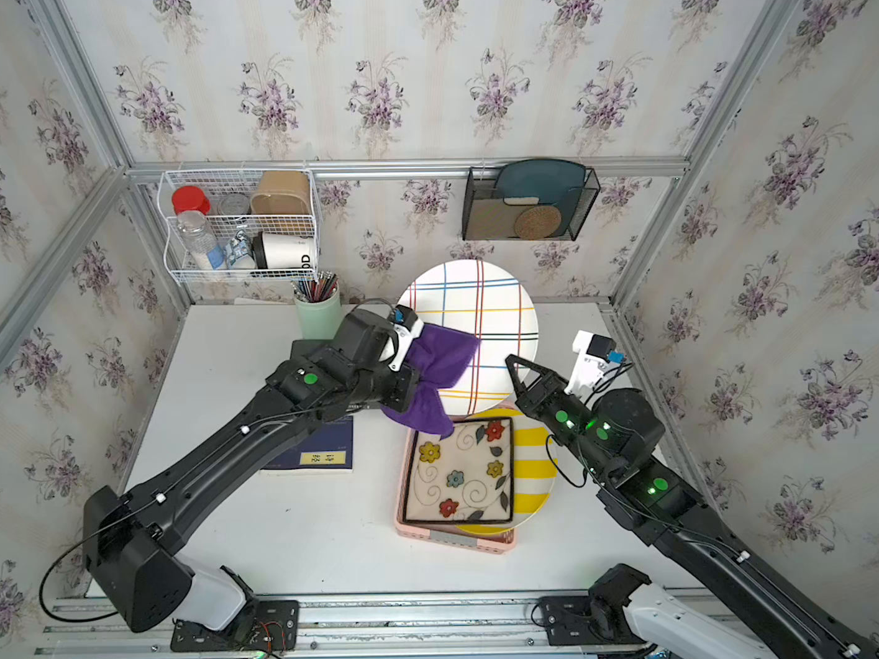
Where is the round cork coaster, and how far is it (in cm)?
(535, 222), 98.8 cm
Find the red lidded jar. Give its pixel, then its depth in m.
(185, 199), 0.937 m
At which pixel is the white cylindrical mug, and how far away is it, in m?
(271, 251), 0.960 m
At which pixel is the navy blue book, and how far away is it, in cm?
(327, 447), 95.2 cm
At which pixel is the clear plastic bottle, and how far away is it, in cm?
(196, 243), 93.5 cm
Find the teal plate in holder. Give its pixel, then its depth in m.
(552, 182), 0.939 m
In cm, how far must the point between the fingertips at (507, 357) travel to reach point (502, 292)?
10.1
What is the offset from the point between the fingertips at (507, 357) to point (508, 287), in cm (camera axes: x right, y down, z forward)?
0.4, -10.8, 1.3
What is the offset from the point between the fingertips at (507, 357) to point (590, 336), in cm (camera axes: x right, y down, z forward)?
9.2, -3.1, -7.3
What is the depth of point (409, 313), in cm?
65.3
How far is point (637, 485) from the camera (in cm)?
53.1
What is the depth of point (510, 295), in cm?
70.0
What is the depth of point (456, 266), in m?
0.751
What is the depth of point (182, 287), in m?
1.208
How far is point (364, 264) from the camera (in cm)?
119.2
